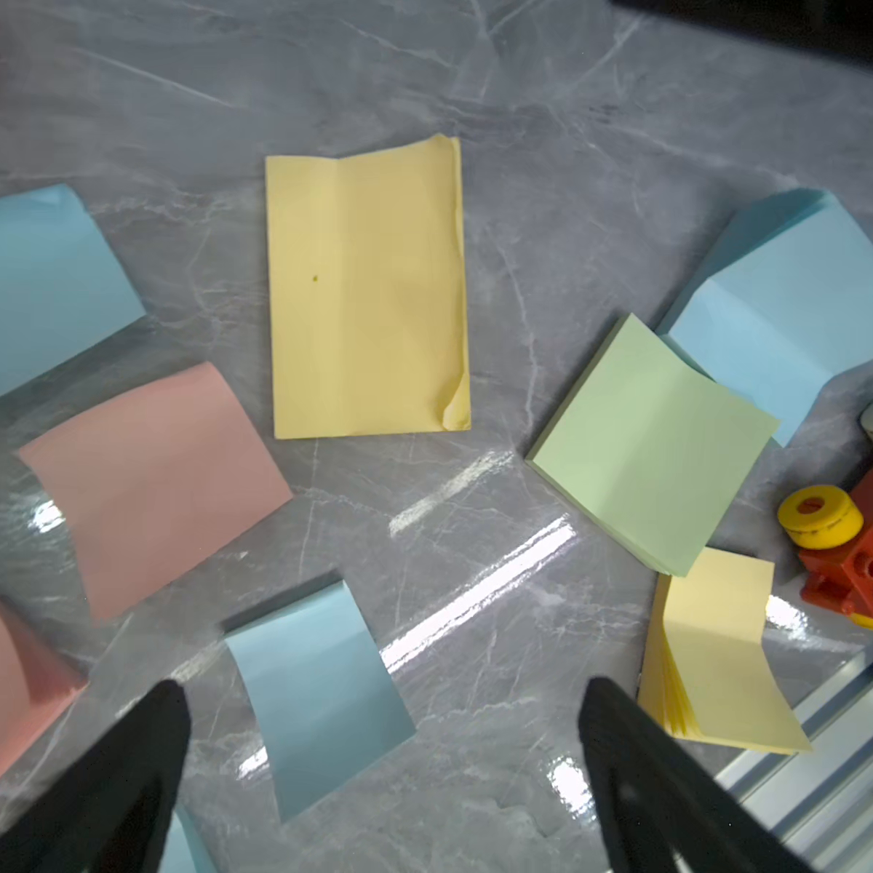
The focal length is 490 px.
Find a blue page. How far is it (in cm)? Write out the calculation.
Pixel: (316, 696)
Endpoints: (257, 719), (382, 659)
Span in the image = sqrt((382 - 257)^2 + (719 - 659)^2) = 139 px
Real span ≈ 5.2 cm
Distance = focal length * real span / span in the image = 490 * 5.2 / 139 = 18.3 cm
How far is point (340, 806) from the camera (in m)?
0.202
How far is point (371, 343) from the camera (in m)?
0.194
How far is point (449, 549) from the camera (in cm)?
21.0
